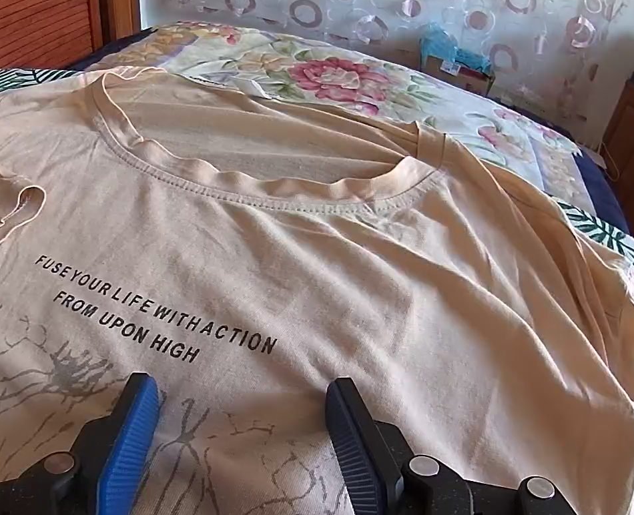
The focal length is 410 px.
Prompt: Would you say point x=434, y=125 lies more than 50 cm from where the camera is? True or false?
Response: true

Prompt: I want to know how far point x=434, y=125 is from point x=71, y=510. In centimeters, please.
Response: 101.7 cm

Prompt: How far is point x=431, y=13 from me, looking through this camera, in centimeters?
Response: 155.2 cm

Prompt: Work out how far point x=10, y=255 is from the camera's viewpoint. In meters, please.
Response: 0.149 m

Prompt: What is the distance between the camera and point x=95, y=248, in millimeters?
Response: 162 mm

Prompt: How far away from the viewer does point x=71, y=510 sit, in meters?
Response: 0.056 m

